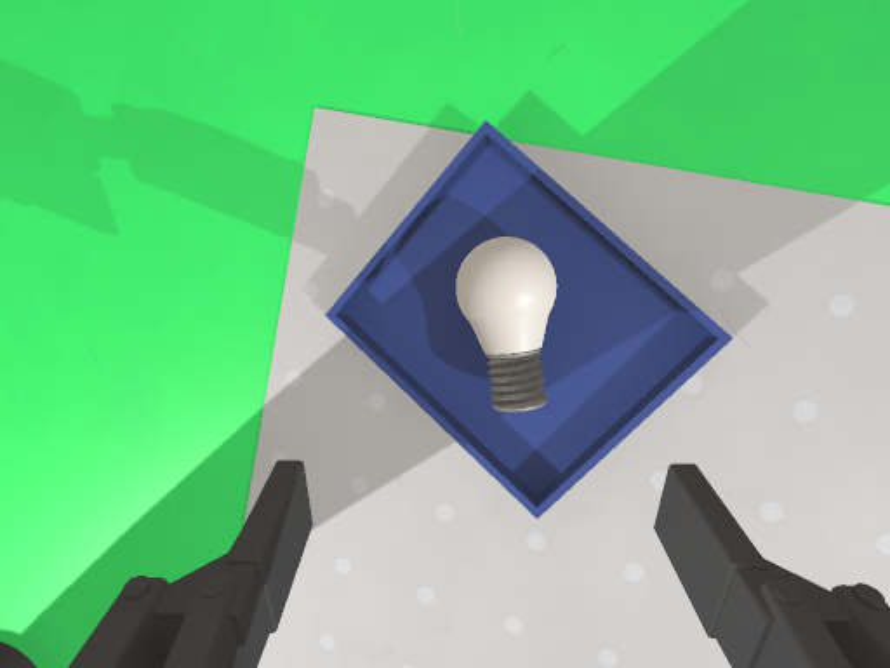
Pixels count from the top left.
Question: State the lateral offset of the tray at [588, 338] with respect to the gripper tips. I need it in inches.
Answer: Right by 2.3 inches.

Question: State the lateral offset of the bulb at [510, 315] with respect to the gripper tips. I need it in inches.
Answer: Right by 0.6 inches.

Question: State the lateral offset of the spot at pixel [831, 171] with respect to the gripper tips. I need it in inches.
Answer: Right by 6.2 inches.

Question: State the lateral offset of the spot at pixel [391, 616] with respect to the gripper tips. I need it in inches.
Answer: Left by 1.7 inches.

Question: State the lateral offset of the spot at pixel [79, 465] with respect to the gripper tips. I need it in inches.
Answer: Left by 9.8 inches.

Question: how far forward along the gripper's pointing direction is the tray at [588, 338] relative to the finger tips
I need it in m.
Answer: Roughly 0.108 metres.

